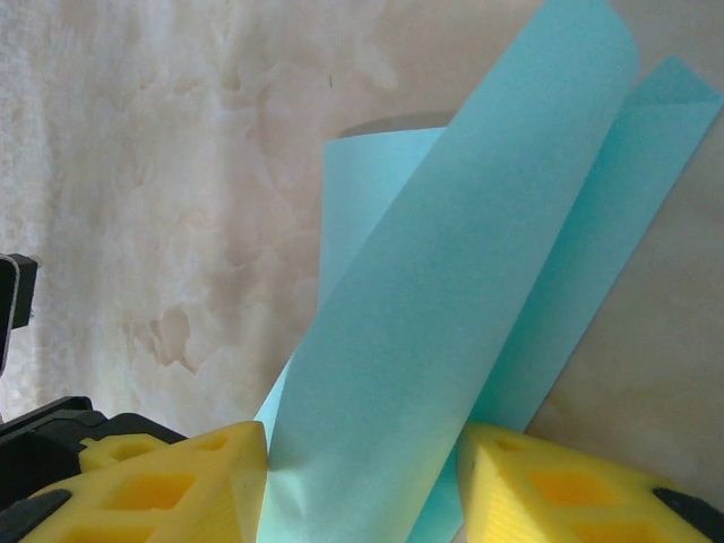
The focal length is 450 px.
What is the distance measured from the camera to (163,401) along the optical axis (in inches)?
7.98

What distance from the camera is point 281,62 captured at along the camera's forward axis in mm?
136

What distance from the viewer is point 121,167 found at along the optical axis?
0.745 ft

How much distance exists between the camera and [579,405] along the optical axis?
81 mm

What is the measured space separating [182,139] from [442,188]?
0.14 m

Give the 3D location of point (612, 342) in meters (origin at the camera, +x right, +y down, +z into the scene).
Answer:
(0.043, 0.011, 0.077)

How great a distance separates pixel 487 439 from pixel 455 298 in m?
0.03

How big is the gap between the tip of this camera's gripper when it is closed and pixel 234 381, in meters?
0.08

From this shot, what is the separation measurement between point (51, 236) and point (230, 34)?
10.13 inches

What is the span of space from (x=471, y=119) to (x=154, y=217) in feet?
0.55

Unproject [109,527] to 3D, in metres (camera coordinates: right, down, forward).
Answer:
(-0.033, 0.033, 0.058)

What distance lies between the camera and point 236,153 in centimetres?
15.4

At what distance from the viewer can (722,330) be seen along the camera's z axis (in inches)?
2.62

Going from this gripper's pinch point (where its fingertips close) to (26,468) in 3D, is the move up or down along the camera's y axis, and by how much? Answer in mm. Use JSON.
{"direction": "down", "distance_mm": 23}

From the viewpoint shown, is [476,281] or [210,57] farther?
[210,57]

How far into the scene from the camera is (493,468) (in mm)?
74

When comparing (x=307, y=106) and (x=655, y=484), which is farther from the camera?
(x=307, y=106)

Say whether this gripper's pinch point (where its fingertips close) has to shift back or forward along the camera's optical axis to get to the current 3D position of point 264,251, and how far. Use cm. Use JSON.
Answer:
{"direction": "forward", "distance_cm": 5.2}

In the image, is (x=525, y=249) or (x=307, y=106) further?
(x=307, y=106)

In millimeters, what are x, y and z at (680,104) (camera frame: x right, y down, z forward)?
(50, -27, 69)

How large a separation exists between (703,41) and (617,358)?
5.1 cm

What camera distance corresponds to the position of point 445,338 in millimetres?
81

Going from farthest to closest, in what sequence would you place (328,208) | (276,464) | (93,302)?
(93,302) → (328,208) → (276,464)

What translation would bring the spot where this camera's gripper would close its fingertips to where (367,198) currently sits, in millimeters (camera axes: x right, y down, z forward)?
(1, -55, 20)

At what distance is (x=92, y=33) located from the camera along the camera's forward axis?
25.1 cm

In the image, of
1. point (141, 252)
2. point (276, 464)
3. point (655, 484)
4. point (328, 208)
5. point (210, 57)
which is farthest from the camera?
point (141, 252)
